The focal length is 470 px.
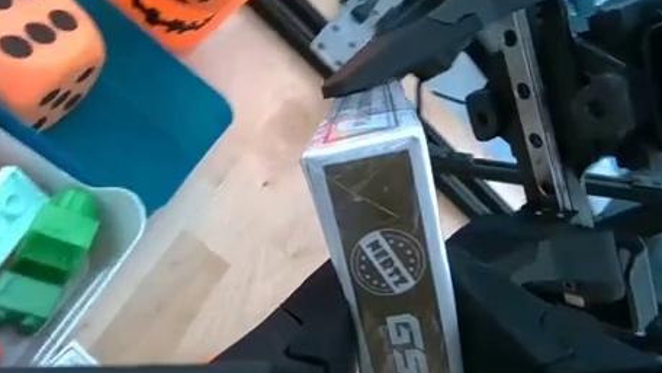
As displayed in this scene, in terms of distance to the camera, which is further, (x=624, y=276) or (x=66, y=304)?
(x=66, y=304)

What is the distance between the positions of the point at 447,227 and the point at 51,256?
465 mm

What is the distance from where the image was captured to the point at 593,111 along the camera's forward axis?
0.159 metres

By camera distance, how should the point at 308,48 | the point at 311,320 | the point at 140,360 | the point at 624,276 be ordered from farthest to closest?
the point at 308,48, the point at 140,360, the point at 624,276, the point at 311,320

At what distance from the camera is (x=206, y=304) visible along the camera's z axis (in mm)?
369

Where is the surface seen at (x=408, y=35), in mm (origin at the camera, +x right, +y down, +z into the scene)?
(22, -43, 133)

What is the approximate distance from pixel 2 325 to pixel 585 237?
297mm

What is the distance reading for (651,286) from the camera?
17.1 centimetres

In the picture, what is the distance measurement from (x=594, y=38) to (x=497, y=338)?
5.11 inches

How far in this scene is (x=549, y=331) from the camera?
64 mm

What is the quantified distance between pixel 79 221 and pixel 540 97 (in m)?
0.247

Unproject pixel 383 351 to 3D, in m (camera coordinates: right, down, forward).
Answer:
(0.009, 0.029, 0.082)

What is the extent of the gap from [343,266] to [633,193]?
59.6 centimetres

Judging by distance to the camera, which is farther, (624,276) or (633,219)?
(633,219)

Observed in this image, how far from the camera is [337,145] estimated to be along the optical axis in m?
0.074

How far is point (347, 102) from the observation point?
120mm

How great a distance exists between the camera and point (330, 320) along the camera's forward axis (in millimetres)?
71

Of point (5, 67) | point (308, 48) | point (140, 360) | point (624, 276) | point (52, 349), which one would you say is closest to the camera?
point (624, 276)

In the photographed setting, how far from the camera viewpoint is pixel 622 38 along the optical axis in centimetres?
14.7

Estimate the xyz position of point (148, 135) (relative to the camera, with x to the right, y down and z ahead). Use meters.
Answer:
(-0.151, -0.042, 0.395)

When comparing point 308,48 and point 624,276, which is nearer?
point 624,276

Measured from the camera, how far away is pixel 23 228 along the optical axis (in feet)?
0.924

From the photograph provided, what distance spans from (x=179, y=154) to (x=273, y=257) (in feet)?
0.398
